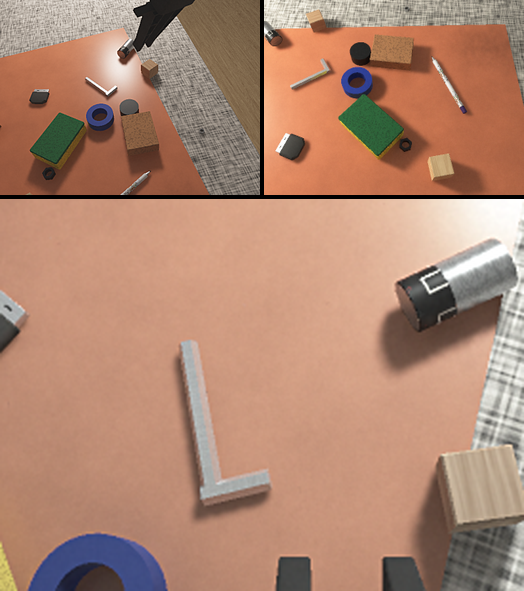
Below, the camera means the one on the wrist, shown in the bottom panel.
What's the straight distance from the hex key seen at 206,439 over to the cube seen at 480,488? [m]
approx 0.121 metres
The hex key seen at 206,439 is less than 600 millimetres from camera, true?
yes
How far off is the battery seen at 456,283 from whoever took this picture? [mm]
That's 291 millimetres.
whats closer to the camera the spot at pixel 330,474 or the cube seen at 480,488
The cube seen at 480,488, I think.
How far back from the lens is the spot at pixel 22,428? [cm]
Its depth is about 33.4 centimetres.
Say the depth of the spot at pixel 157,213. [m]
It's about 0.358 metres away.
